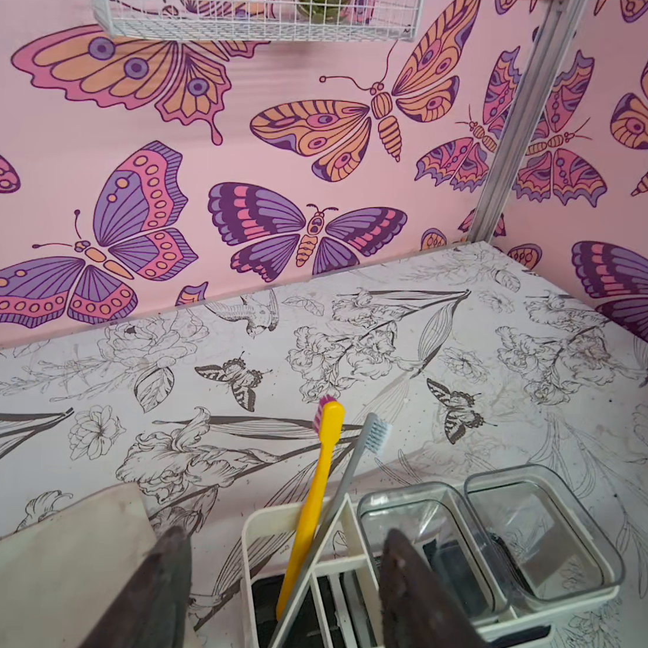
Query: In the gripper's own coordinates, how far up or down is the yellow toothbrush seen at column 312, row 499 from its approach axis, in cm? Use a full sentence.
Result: The gripper's vertical error to the yellow toothbrush seen at column 312, row 499, expressed in its own frame, is 10.8 cm down.
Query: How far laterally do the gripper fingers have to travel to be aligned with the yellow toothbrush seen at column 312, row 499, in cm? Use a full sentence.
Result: Relative to the jaws, the side-to-side position of the yellow toothbrush seen at column 312, row 499 is 1.5 cm right.
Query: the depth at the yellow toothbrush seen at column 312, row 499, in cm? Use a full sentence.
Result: The distance between the camera and the yellow toothbrush seen at column 312, row 499 comes out to 23.9 cm.
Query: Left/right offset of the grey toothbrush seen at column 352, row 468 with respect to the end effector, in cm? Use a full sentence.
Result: The lateral move that lines the hand up with the grey toothbrush seen at column 352, row 468 is 4.1 cm right.
